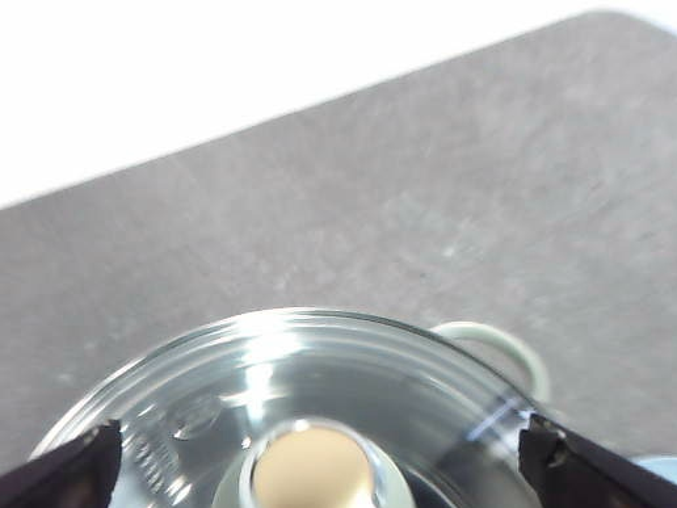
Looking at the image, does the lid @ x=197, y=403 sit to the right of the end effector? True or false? False
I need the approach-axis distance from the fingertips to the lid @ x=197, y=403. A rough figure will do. 14 cm
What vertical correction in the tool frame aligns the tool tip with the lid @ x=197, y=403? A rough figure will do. Down: 7 cm
